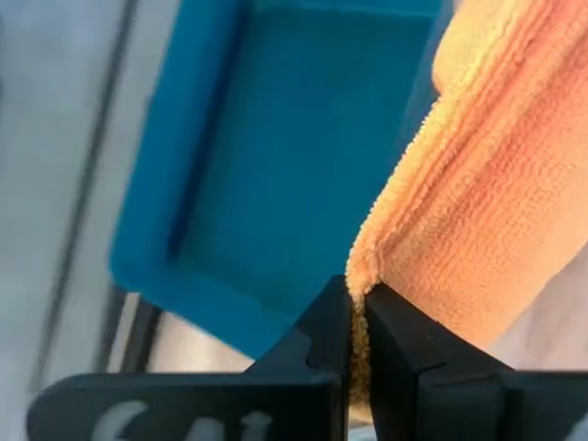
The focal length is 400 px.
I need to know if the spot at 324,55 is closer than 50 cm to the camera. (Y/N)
Y.
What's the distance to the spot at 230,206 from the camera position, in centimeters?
Approximately 32.5 cm.
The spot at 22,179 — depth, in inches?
Approximately 76.6 in.
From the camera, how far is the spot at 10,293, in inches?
Approximately 77.3 in.
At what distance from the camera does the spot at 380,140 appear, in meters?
Approximately 0.266 m.
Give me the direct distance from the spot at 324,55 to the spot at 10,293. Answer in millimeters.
Approximately 2227 mm.
